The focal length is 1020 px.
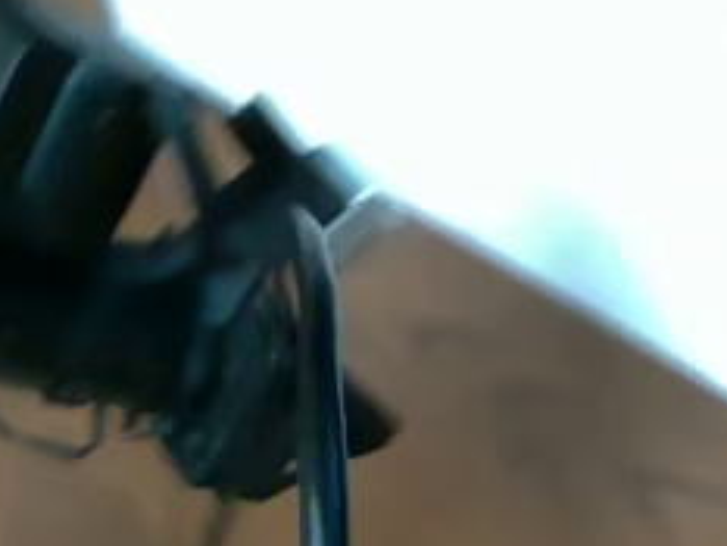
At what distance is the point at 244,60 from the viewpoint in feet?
3.114

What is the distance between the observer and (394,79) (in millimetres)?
804

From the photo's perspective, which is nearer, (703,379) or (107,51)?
(107,51)

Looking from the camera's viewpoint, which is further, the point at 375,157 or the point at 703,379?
the point at 375,157

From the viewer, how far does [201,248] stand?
1.231ft

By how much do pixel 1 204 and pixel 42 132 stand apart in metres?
0.025

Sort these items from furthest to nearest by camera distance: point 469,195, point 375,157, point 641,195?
point 375,157
point 469,195
point 641,195

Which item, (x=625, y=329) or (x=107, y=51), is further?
(x=625, y=329)

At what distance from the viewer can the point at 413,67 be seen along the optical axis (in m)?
0.780

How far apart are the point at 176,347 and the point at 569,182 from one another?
436 millimetres

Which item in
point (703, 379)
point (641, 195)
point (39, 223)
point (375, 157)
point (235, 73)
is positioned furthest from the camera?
point (235, 73)

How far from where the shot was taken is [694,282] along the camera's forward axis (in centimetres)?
70.6

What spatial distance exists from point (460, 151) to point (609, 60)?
0.593 feet

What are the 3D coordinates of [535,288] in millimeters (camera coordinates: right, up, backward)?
(136, -13, -821)

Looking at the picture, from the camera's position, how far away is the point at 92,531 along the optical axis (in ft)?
2.293

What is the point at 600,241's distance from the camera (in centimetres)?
75.0

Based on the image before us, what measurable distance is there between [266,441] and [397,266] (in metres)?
0.480

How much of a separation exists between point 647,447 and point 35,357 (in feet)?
1.636

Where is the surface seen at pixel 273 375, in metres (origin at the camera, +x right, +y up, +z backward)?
(-0.033, -0.037, -0.363)

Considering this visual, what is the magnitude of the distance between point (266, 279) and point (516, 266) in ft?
1.612

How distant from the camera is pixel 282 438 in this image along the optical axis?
0.380 meters

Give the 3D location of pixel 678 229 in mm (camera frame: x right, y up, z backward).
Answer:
(208, 28, -685)

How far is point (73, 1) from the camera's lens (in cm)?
104.0
